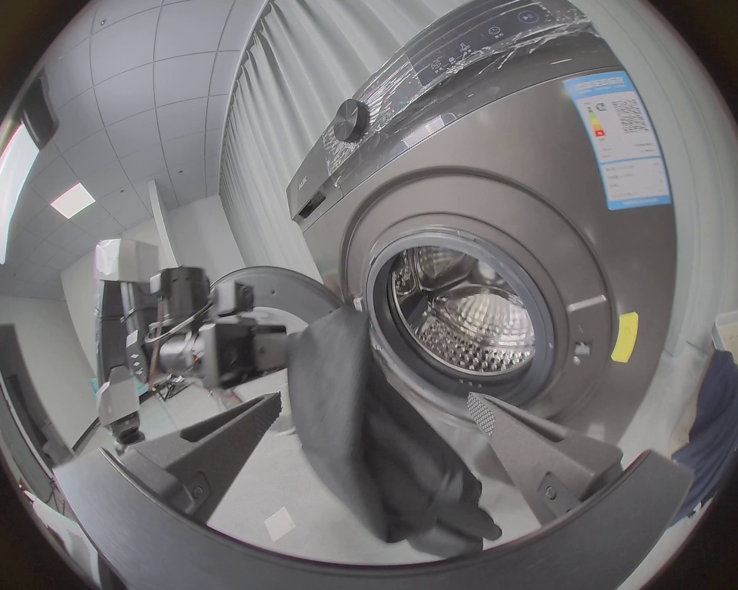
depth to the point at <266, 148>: 1334 mm.
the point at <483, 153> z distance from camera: 147 mm.
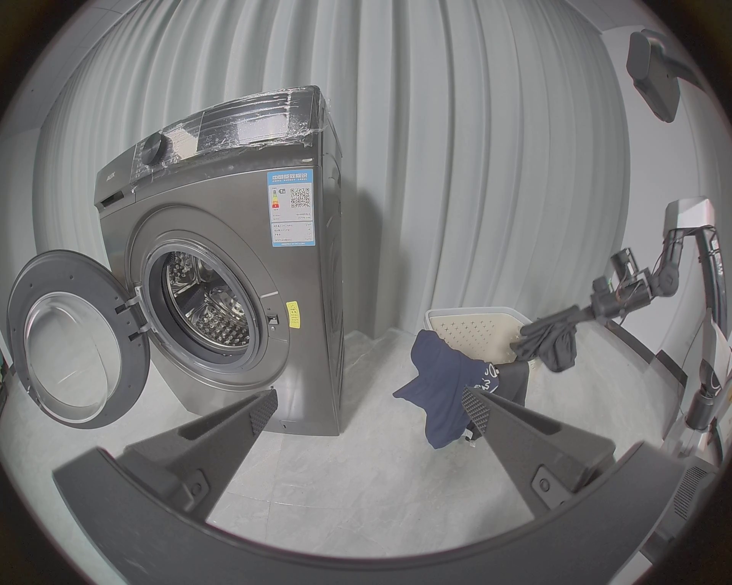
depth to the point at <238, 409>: 70 mm.
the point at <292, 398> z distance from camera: 446 mm.
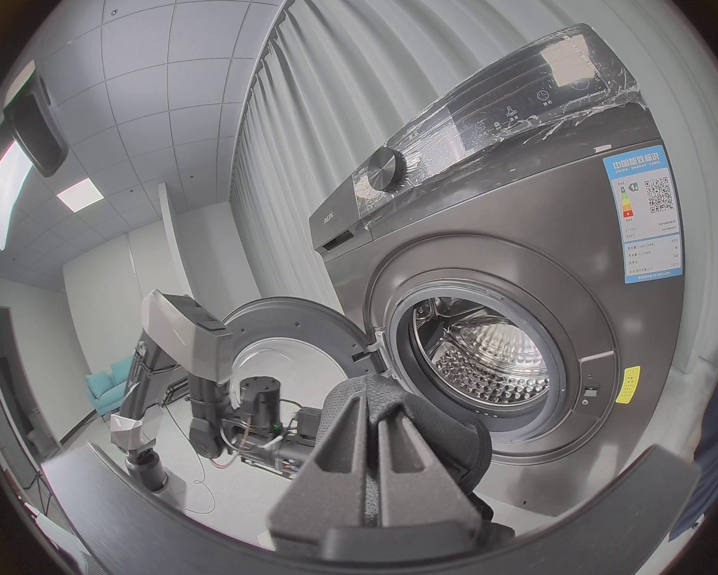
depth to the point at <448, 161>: 188 mm.
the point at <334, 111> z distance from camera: 906 mm.
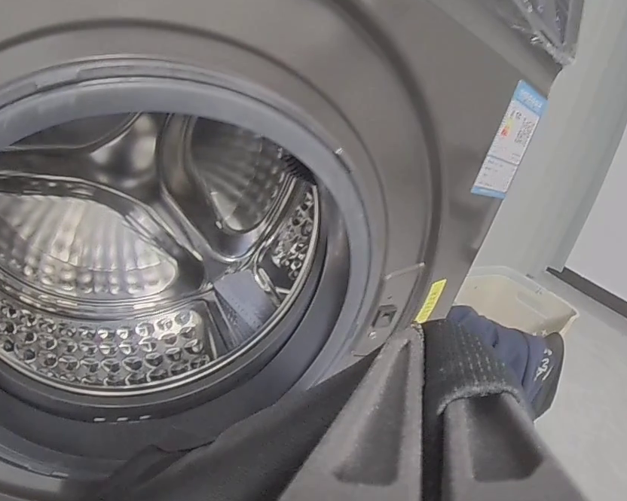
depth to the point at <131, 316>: 564 mm.
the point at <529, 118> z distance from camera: 320 mm.
